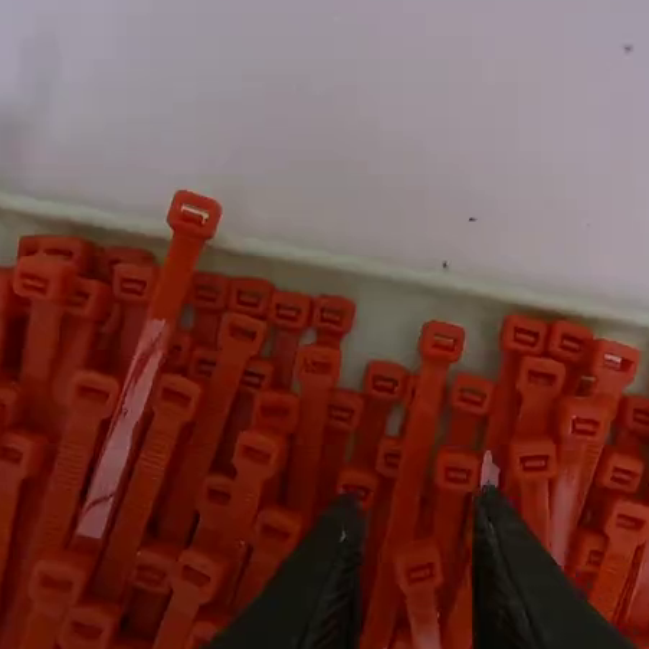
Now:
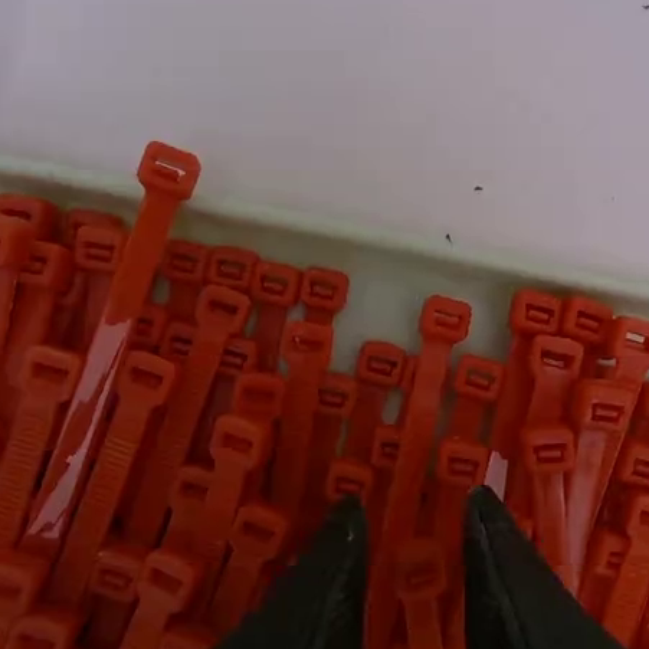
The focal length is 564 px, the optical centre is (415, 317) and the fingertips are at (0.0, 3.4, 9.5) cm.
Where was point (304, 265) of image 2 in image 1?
[315, 293]
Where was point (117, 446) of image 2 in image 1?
[151, 458]
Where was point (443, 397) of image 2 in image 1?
[440, 412]
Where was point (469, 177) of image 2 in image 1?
[464, 209]
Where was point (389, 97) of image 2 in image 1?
[390, 136]
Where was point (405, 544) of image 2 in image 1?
[406, 542]
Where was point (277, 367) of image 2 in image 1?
[291, 386]
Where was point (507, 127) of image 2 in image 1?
[498, 161]
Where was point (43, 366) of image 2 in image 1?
[87, 388]
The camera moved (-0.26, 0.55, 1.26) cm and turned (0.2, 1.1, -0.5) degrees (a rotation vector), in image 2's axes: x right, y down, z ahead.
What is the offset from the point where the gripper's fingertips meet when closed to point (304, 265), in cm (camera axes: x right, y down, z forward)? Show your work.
Match in image 1: (315, 293)
Lens distortion: small
Without the rotation = (315, 293) rotated by (-0.2, -1.1, 0.5) degrees = (304, 294)
Disparity in y = 294 - 265 = 29 px
Pixels from centre = 294 - 317 = -23 px
Depth = (focal length * move down - pixels from centre * move ahead) / disparity = (564 * 0.55 - (-23) * 1.26) / 29 = (310.2 - (-28.98)) / 29 = 339.18 / 29 = 11.7 cm
Right of the camera = (x - centre x) * depth / focal length = (304 - 415) * 11.7 / 564 = -2.3 cm
Down from the camera = (y - centre y) * depth / focal length = (265 - 317) * 11.7 / 564 = -1.1 cm
From the fingertips = (right, down, depth) - fingertips = (-2.3, -1.1, 11.7) - (0.0, 3.4, 9.5) = (-2.3, -4.5, 2.2) cm
Between the fingers? no
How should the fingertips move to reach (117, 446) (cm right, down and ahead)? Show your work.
Match in image 1: (151, 458)
Lens distortion: small, but the shift is too small to rely on once the turn is undone
Estimated depth: about 10.0 cm
Right of the camera = (x - centre x) * depth / focal length = (117 - 415) * 10.0 / 564 = -5.3 cm
Down from the camera = (y - centre y) * depth / focal length = (446 - 317) * 10.0 / 564 = 2.3 cm
From the fingertips = (right, down, depth) - fingertips = (-5.3, 2.3, 10.0) - (0.0, 3.4, 9.5) = (-5.3, -1.1, 0.5) cm
Between the fingers? no
